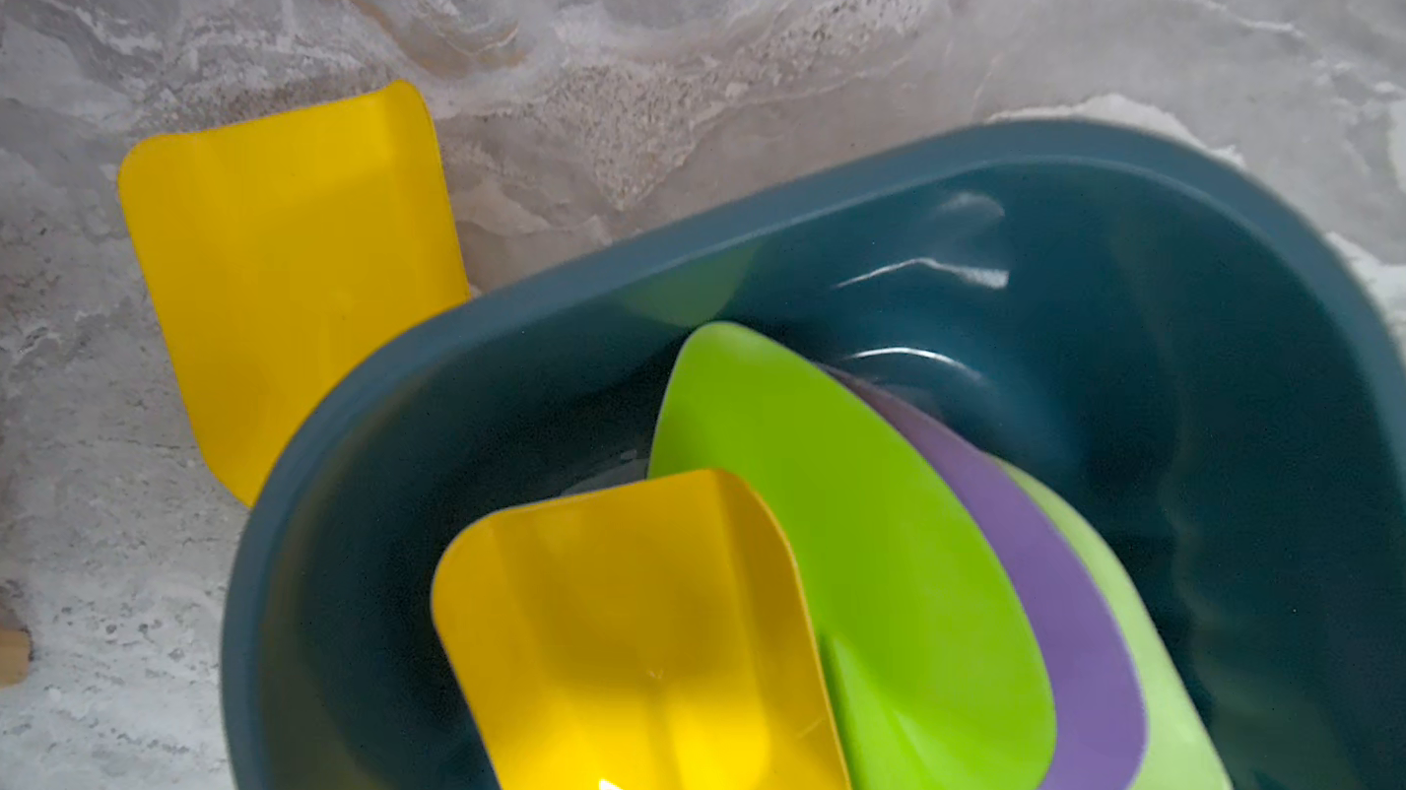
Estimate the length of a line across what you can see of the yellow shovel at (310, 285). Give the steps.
Real span ~ 6.2 cm
Endpoints: (163, 332), (457, 240)
Span in the image = sqrt((457 - 163)**2 + (332 - 240)**2) = 308 px
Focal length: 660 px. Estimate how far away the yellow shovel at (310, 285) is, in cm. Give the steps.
Depth = focal length * real span / span in the image = 660 * 6.2 / 308 = 13.3 cm
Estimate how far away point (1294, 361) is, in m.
0.091
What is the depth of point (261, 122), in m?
0.137
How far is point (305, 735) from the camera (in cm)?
9.8
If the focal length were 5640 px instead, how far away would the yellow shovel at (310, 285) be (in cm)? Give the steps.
Depth = focal length * real span / span in the image = 5640 * 6.2 / 308 = 113.5 cm
